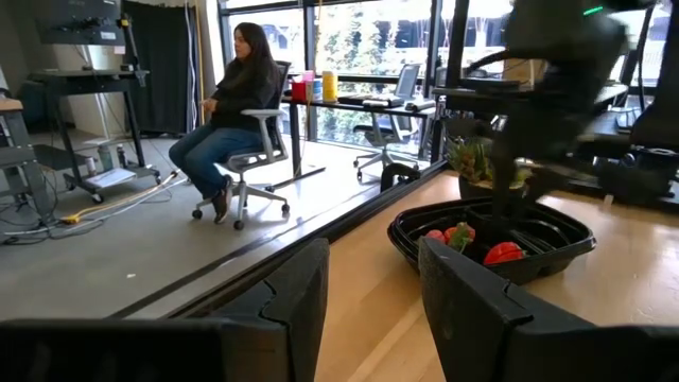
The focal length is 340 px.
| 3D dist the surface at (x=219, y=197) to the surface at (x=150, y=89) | 2.18 meters |
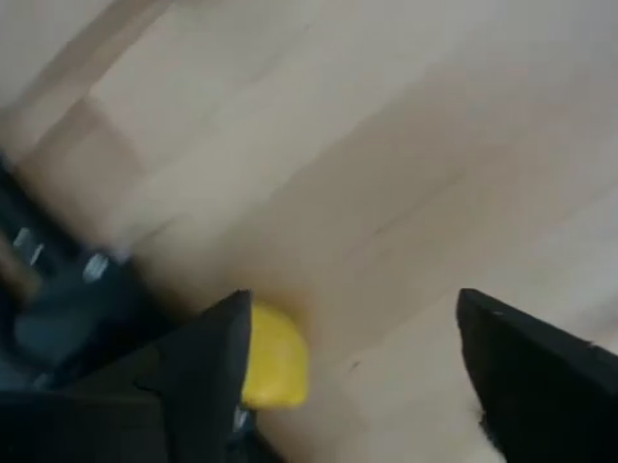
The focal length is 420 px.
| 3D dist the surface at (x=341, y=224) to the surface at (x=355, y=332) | 0.06 meters |
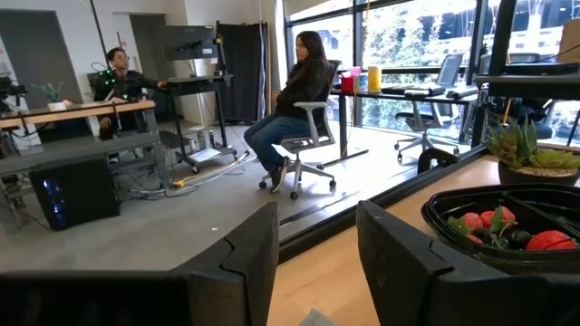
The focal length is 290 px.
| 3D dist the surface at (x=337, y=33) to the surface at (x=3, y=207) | 3.80 meters |
